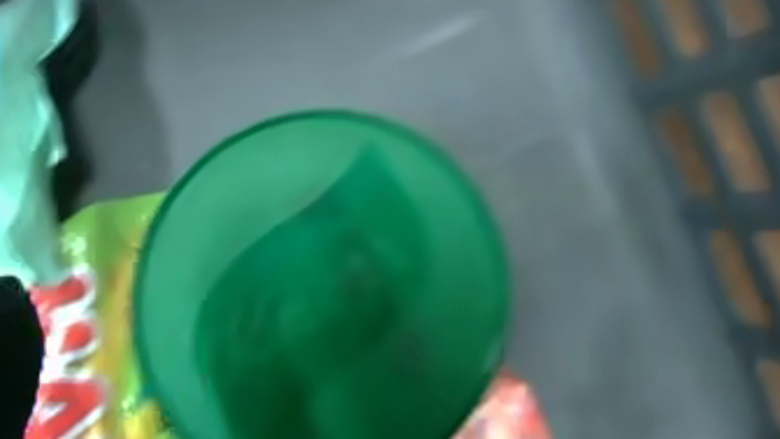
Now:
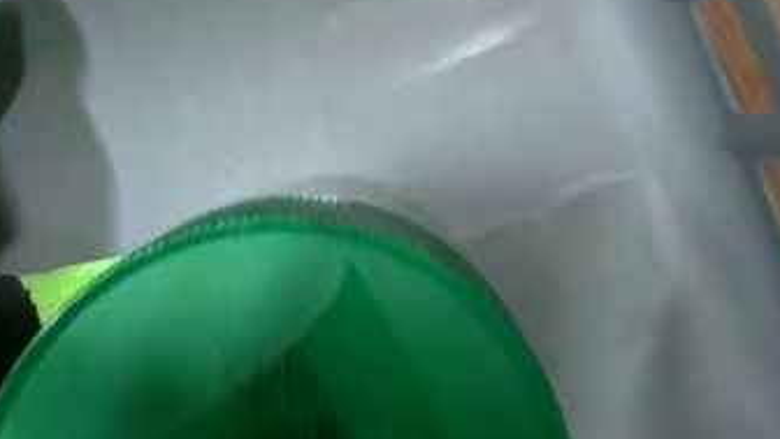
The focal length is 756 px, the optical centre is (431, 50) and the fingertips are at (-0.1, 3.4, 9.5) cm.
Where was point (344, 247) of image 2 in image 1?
[363, 129]
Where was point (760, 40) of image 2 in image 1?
[651, 22]
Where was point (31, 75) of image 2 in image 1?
[104, 54]
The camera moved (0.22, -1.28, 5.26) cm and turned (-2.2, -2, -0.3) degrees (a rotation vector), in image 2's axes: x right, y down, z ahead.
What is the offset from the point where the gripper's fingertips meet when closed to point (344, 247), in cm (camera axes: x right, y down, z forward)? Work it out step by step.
Match in image 1: (363, 129)
Lens distortion: small
Corrected for the turn = (363, 129) rotated by (2.2, 2, 0.3) degrees = (389, 99)
Parallax in y = 99 − 247 = -148 px
Pixels from centre = 99 − 50 = 49 px
Depth = (focal length × move down − pixels from centre × move ahead) / parallax = (756 × (-1.28) − 49 × 5.26) / (-148) = (-967.68 − 257.74) / (-148) = -1225.42 / (-148) = 8.3 cm
Right of the camera = (x − centre x) × depth / focal length = (344 − 431) × 8.3 / 756 = -1.0 cm
Down from the camera = (y − centre y) × depth / focal length = (247 − 50) × 8.3 / 756 = 2.2 cm
From the fingertips = (right, down, depth) − fingertips = (-1.0, 2.2, 8.3) − (-0.1, 3.4, 9.5) = (-0.9, -1.2, -1.2) cm
Between the fingers? maybe
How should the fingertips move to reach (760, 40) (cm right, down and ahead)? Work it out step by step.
Match in image 1: (651, 22)
Lens distortion: small
Corrected for the turn = (651, 22) rotated by (2.2, 2, 0.3) degrees = (681, -6)
Parallax in x = 681 − 760 = -79 px
Pixels from centre = 681 − 431 = 250 px
Depth = (focal length × move right − pixels from centre × move ahead) / parallax = (756 × 0.22 − 250 × 5.26) / (-79) = (166.32 − 1315) / (-79) = -1148.68 / (-79) = 14.5 cm
Right of the camera = (x − centre x) × depth / focal length = (760 − 431) × 14.5 / 756 = 6.3 cm
Down from the camera = (y − centre y) × depth / focal length = (40 − 50) × 14.5 / 756 = -0.2 cm
From the fingertips = (right, down, depth) − fingertips = (6.3, -0.2, 14.5) − (-0.1, 3.4, 9.5) = (6.4, -3.6, 5.0) cm
Between the fingers? no
